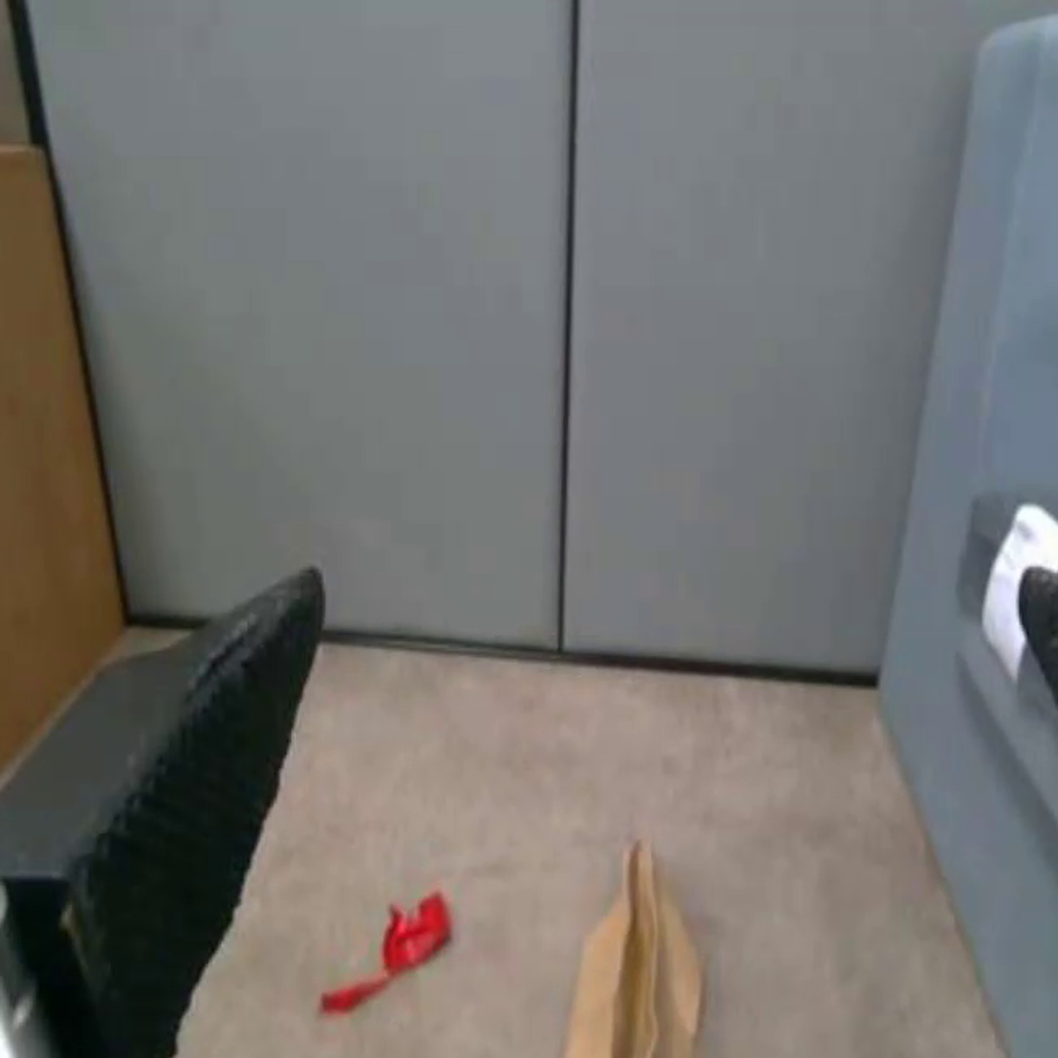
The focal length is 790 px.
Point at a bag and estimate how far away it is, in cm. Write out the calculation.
Pixel: (637, 977)
Endpoints: (580, 965), (704, 984)
Apparent span = √((704 − 580)² + (984 − 965)²) = 125 px
Actual span ≈ 9.7 cm
Depth = focal length × actual span ÷ apparent span = 790 × 9.7 ÷ 125 = 61.3 cm
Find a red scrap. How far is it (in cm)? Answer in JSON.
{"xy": [393, 949], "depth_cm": 62.5}
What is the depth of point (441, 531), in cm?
94.2
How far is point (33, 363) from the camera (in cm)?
78.2
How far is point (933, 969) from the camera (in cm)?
66.0
